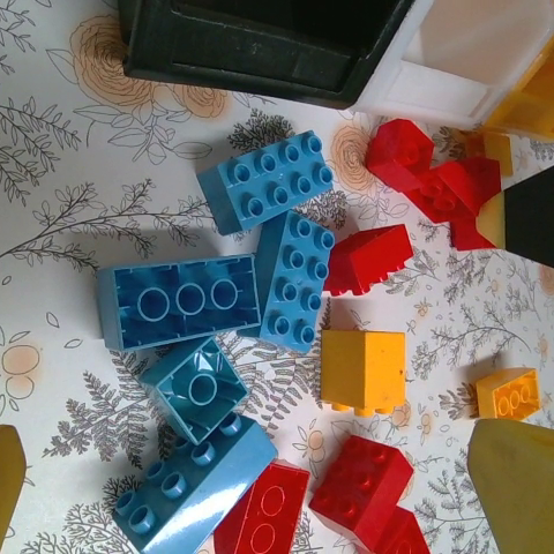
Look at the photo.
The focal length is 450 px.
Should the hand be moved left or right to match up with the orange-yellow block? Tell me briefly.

right

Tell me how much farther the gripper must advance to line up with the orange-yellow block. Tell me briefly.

4.4 inches ahead.

